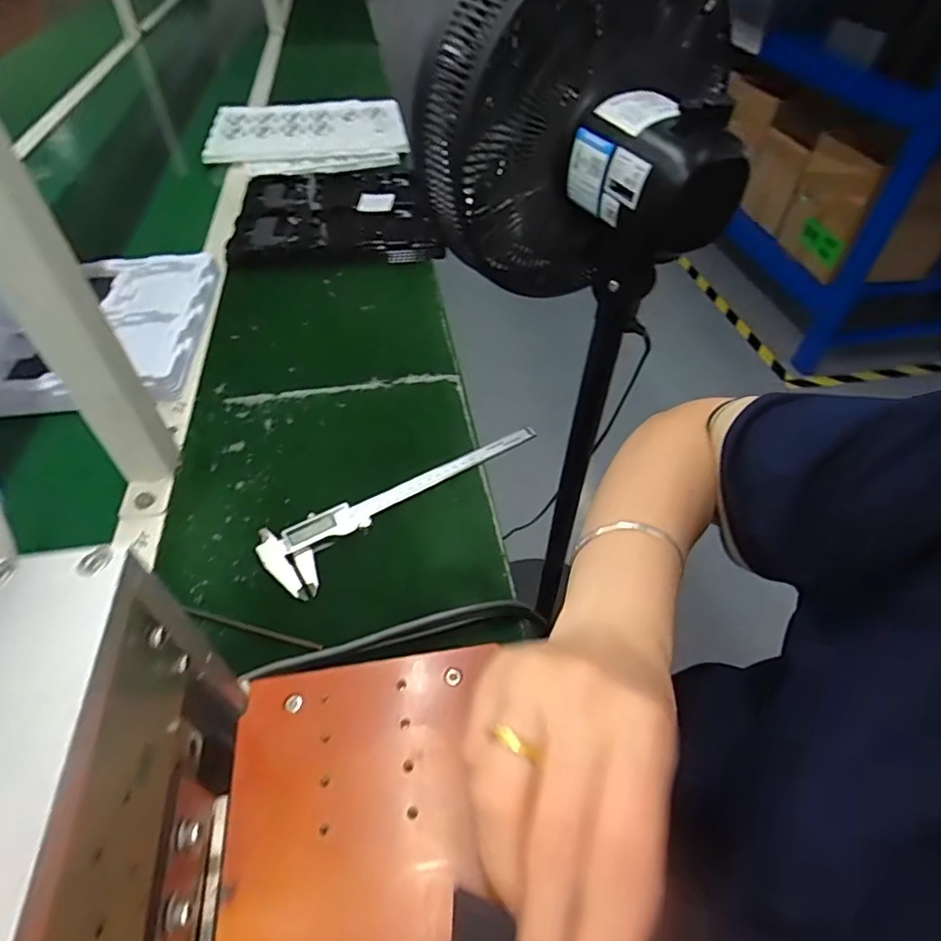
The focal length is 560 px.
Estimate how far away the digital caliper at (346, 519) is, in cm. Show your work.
Edge pixels: (258, 545), (534, 436)
Real size ≈ 27.7 cm
Size in pixels = sqrt((534 - 258)^2 + (545 - 436)^2) = 297 px
Distance = focal length * real size / size in pixels = 560 * 27.7 / 297 = 52.2 cm
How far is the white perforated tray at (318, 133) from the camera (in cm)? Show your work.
Edge pixels: (203, 146), (407, 135)
Real size ≈ 41.7 cm
Size in pixels = sqrt((407 - 203)^2 + (146 - 135)^2) = 204 px
Distance = focal length * real size / size in pixels = 560 * 41.7 / 204 = 114.5 cm
